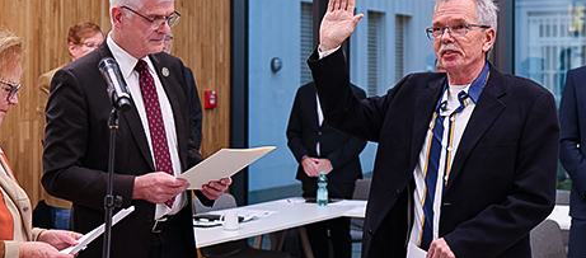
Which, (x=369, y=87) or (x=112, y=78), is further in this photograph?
(x=369, y=87)

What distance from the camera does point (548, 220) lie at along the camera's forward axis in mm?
4322

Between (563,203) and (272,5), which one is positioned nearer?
(563,203)

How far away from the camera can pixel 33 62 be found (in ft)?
18.0

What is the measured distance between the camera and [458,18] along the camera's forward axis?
241cm

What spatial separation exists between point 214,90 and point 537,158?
5320mm

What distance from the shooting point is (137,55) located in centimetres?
258

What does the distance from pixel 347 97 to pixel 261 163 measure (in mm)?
5165

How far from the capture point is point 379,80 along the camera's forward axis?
727 centimetres

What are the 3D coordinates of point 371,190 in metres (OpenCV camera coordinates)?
(0.24, 0.19, 2.51)

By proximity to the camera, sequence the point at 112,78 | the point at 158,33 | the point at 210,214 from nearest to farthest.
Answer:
the point at 112,78
the point at 158,33
the point at 210,214

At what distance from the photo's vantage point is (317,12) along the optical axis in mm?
7445

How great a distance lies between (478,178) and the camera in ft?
7.58

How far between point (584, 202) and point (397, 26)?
9.67ft

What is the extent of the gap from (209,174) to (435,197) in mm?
656

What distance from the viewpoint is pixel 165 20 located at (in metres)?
2.56

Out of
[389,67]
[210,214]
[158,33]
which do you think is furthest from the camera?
[389,67]

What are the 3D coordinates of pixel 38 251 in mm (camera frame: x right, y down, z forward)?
(-654, 314, 2073)

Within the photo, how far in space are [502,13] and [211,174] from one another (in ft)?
15.6

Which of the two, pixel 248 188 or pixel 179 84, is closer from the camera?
pixel 179 84

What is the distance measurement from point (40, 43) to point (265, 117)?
105 inches

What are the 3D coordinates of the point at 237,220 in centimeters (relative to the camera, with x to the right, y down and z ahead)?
(-32, 52, 464)

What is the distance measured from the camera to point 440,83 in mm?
2492
